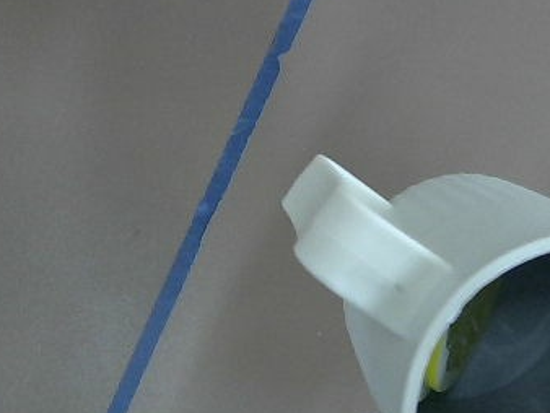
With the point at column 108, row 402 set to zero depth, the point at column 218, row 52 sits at -7.9 cm.
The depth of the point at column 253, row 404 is 44.0 cm.
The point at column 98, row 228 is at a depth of 35.2 cm.
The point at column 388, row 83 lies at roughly 36.2 cm from the camera.
